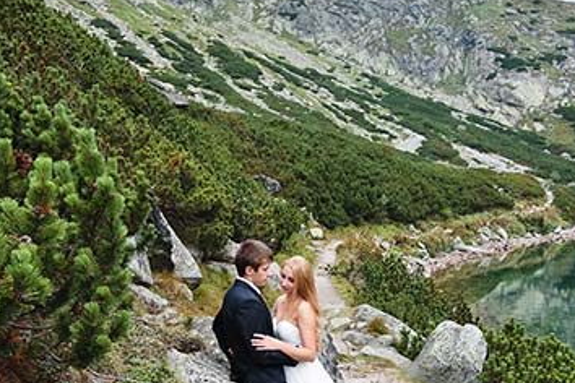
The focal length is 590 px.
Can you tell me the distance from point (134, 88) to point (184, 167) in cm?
693

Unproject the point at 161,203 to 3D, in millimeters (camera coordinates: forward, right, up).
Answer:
(13441, -2677, -323)

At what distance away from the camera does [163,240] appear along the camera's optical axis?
11.2 meters

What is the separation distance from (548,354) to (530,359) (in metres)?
0.67

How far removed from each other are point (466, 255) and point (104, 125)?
2871 cm

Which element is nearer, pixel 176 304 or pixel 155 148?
pixel 176 304

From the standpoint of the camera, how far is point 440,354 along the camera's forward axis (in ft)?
40.3

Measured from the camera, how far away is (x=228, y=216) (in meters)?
14.4

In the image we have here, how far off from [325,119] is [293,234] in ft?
158

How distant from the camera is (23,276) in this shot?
3887 millimetres

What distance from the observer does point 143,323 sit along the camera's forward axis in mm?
7711

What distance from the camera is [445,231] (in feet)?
126

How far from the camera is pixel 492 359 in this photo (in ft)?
39.8

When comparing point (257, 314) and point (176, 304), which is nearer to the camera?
point (257, 314)

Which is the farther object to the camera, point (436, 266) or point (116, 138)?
point (436, 266)

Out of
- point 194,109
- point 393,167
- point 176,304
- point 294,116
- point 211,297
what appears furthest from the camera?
point 294,116

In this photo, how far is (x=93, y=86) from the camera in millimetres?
15008

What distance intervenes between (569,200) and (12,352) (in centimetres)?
6226

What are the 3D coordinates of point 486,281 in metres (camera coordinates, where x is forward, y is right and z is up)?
(30.33, 10.81, -4.87)

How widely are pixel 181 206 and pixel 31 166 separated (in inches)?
252

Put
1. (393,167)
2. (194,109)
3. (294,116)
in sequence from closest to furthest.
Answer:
(194,109)
(393,167)
(294,116)

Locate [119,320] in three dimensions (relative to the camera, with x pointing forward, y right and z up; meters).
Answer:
(5.06, -1.38, -1.10)

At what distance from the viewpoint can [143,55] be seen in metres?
68.5
